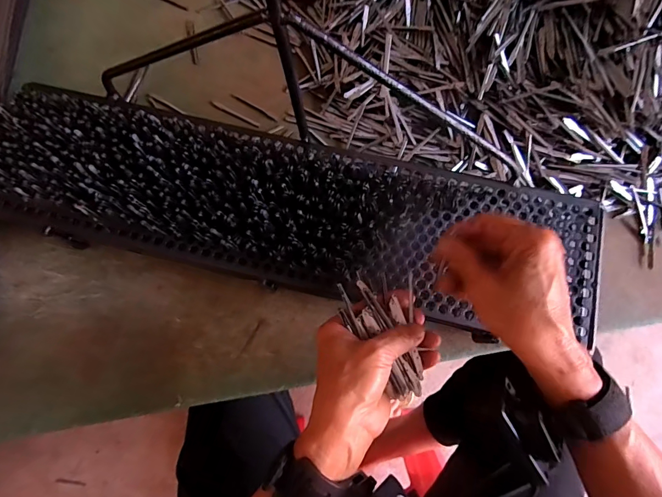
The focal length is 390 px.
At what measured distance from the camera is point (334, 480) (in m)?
0.263

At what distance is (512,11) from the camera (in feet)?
1.376

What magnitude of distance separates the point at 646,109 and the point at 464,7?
0.221 m

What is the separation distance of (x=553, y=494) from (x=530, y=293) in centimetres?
29.5

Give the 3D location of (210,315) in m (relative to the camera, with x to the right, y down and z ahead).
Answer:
(-0.128, 0.072, 0.431)

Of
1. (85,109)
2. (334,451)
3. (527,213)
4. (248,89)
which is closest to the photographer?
(334,451)

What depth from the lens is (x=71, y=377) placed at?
0.417 meters

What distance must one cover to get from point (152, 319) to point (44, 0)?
47.8 centimetres

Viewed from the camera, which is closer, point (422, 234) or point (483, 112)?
point (422, 234)

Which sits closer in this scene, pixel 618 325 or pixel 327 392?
pixel 327 392

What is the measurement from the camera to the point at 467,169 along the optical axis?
0.453 m

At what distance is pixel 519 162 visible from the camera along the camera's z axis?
0.438 m

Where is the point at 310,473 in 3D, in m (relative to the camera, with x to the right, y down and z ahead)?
(-0.012, 0.145, 0.256)

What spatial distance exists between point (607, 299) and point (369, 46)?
402 millimetres

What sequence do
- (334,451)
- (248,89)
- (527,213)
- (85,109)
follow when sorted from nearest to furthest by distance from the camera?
(334,451), (527,213), (85,109), (248,89)

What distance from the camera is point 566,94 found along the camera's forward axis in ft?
1.328

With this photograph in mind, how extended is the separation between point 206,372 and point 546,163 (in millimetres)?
444

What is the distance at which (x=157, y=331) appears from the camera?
16.93 inches

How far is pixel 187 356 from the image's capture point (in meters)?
0.420

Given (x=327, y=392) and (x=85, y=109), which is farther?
(x=85, y=109)

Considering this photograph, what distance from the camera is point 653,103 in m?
0.385

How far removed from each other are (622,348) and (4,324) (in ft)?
3.931

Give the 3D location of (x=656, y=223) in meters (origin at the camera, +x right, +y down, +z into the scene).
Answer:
(0.371, -0.028, 0.429)
